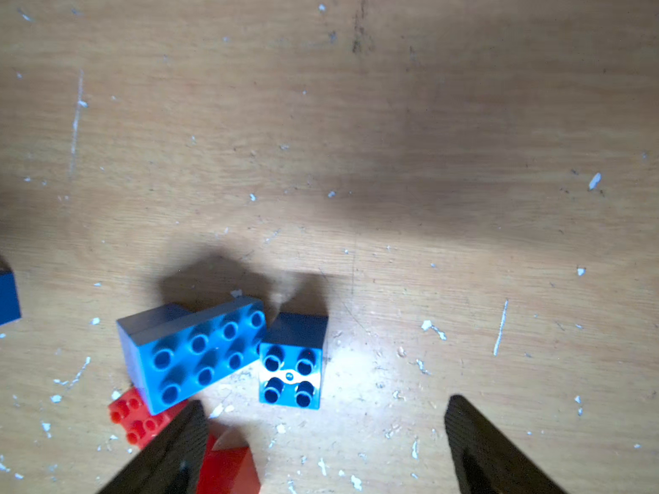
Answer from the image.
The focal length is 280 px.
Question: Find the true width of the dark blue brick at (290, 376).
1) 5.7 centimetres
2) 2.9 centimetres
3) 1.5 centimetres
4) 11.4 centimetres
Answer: 2

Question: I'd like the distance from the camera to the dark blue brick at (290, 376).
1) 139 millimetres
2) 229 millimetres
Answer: 1

